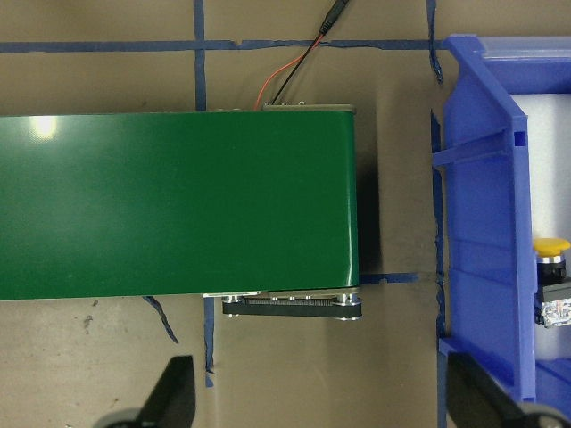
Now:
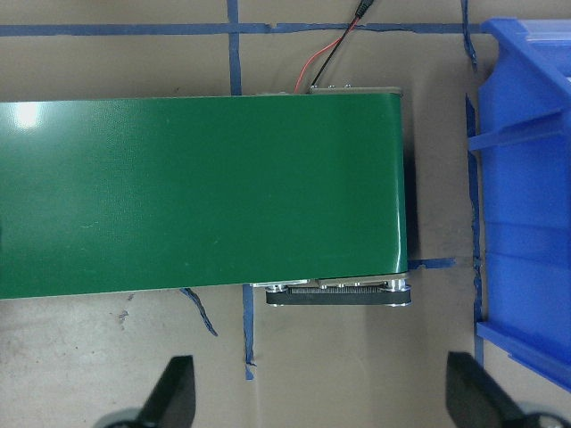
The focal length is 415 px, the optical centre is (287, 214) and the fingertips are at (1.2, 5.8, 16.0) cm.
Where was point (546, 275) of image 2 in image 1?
[498, 294]
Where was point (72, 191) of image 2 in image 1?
[50, 201]
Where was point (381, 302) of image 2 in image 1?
[333, 315]
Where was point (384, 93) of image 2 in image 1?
[338, 110]
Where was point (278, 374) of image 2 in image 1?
[238, 382]
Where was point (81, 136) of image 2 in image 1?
[56, 150]
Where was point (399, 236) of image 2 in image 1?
[350, 251]
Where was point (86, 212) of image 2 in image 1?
[63, 222]
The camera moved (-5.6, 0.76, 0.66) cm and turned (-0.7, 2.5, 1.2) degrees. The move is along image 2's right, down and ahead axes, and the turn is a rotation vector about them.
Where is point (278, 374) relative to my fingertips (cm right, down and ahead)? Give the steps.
Same point in image 1: (238, 382)
Lens distortion: small
With the camera's turn undone = (238, 382) rotated by (0.7, -2.5, -1.2) degrees = (223, 378)
Parallax in x = 223 - 278 = -55 px
Pixels from centre = 223 - 287 = -64 px
Depth = (focal length · move right - pixels from centre · move ahead) / parallax = (415 · (-5.6) - (-64) · 0.66) / (-55) = (-2324 - (-42.24)) / (-55) = -2281.76 / (-55) = 41.5 cm
Right of the camera = (x - centre x) · depth / focal length = (278 - 287) · 41.5 / 415 = -0.9 cm
Down from the camera = (y - centre y) · depth / focal length = (374 - 214) · 41.5 / 415 = 16.0 cm
From the fingertips = (right, down, depth) - fingertips = (-0.9, 16.0, 41.5) - (1.2, 5.8, 16.0) = (-2.1, 10.2, 25.5) cm
Between the fingers? no
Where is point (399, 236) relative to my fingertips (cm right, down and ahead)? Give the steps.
Same point in image 1: (350, 251)
Lens distortion: small
With the camera's turn undone = (350, 251) rotated by (0.7, -2.5, -1.2) degrees = (332, 245)
Parallax in x = 332 - 399 = -67 px
Pixels from centre = 332 - 287 = 45 px
Depth = (focal length · move right - pixels from centre · move ahead) / parallax = (415 · (-5.6) - 45 · 0.66) / (-67) = (-2324 - 29.7) / (-67) = -2353.7 / (-67) = 35.1 cm
Right of the camera = (x - centre x) · depth / focal length = (399 - 287) · 35.1 / 415 = 9.5 cm
Down from the camera = (y - centre y) · depth / focal length = (236 - 214) · 35.1 / 415 = 1.9 cm
From the fingertips = (right, down, depth) - fingertips = (9.5, 1.9, 35.1) - (1.2, 5.8, 16.0) = (8.3, -3.9, 19.1) cm
Between the fingers? no
